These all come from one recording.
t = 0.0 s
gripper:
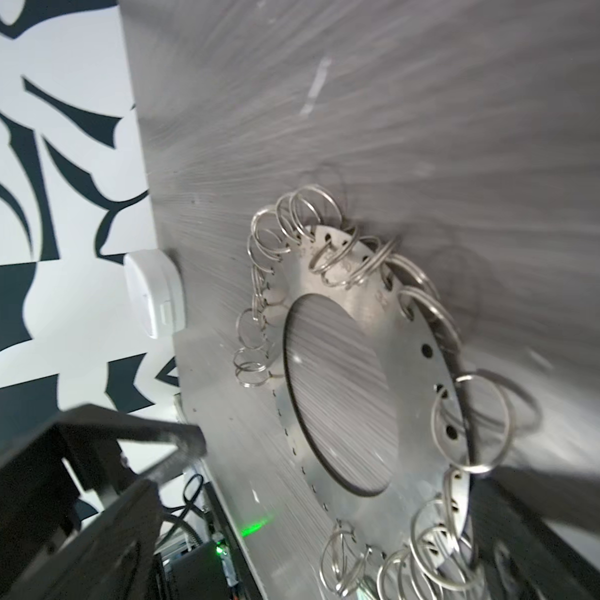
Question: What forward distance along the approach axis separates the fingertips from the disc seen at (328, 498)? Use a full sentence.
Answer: The approach depth from the fingertips to the disc seen at (328, 498) is about 5 cm.

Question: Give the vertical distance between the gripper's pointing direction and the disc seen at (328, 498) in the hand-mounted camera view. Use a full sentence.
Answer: The up/down move of the end effector in its own frame that lines it up with the disc seen at (328, 498) is 7 cm down.

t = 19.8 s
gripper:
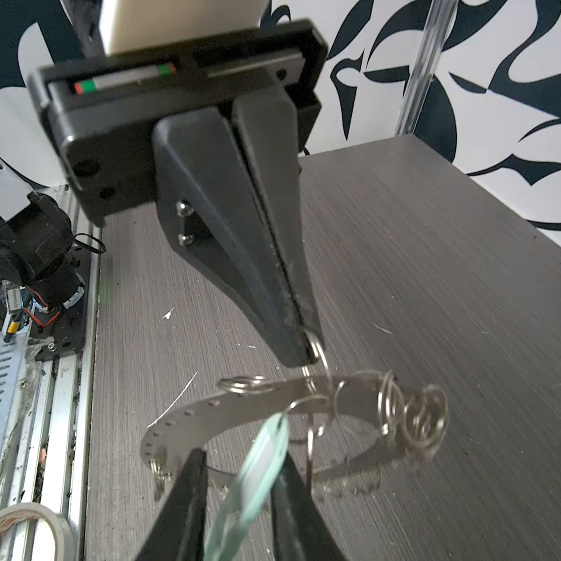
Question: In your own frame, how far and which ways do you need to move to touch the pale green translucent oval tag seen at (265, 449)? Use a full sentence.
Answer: The TCP reaches the pale green translucent oval tag seen at (265, 449) after a tool-frame translation of 1 cm right, 1 cm up and 0 cm back.

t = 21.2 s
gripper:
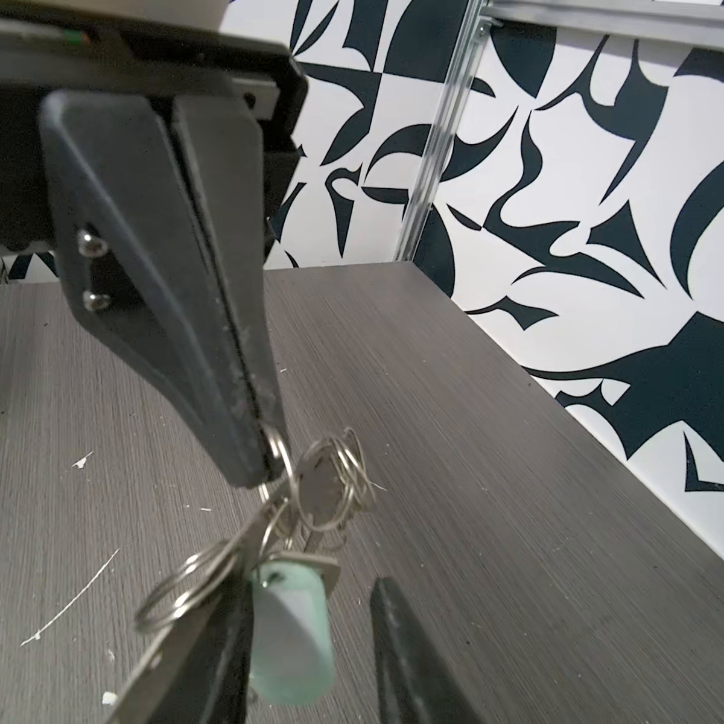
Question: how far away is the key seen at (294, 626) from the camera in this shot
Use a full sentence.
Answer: The key seen at (294, 626) appears at a camera distance of 9 cm.

